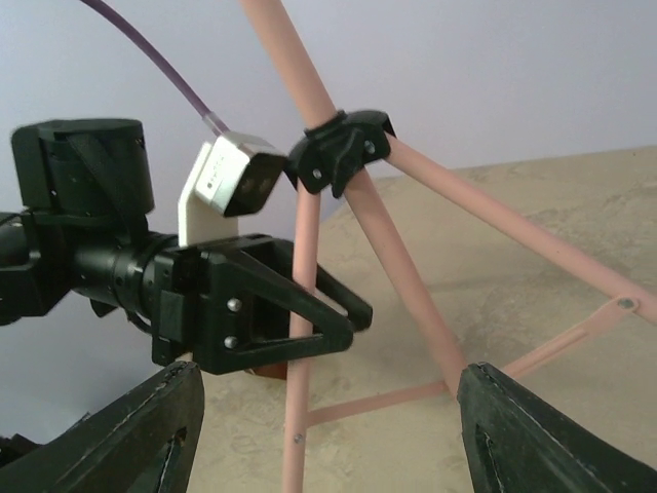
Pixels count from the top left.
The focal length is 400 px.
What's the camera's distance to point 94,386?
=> Maybe 69.1 cm.
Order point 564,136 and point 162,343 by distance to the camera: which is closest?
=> Looks like point 162,343.
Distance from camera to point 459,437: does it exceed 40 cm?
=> No
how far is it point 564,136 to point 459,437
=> Best guess: 48.2 cm.
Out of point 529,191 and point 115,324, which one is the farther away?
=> Point 115,324, I'd say.
